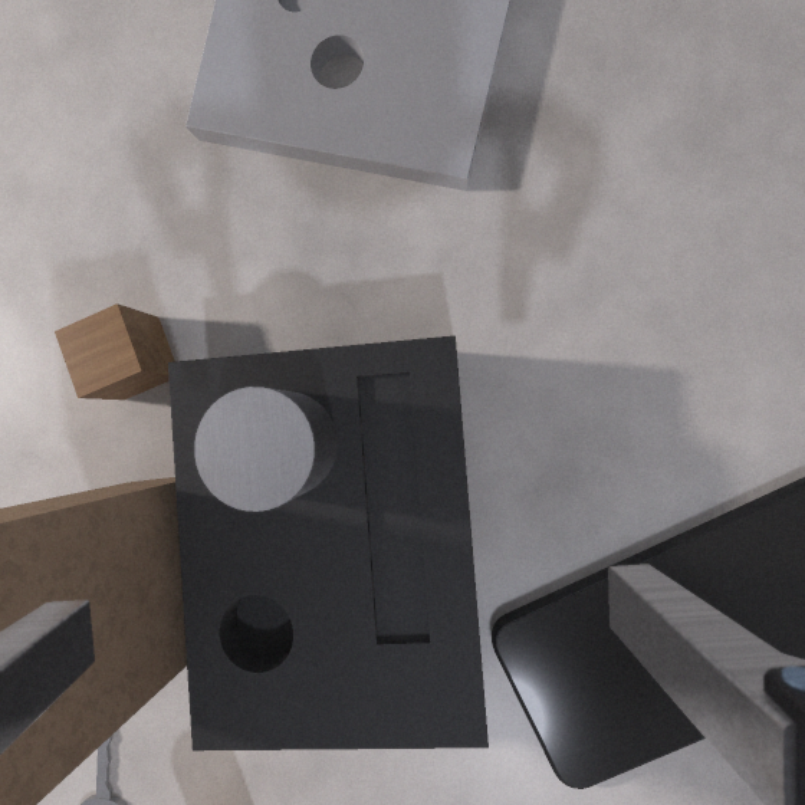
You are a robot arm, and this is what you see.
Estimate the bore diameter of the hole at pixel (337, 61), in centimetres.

2.4 cm

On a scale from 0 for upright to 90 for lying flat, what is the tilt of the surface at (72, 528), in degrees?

0 degrees

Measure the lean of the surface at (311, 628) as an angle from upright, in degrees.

90 degrees

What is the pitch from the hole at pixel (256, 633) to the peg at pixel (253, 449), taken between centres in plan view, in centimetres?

7.0 cm

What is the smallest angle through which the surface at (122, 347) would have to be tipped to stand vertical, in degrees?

89 degrees

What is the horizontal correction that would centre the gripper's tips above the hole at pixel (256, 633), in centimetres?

6.5 cm

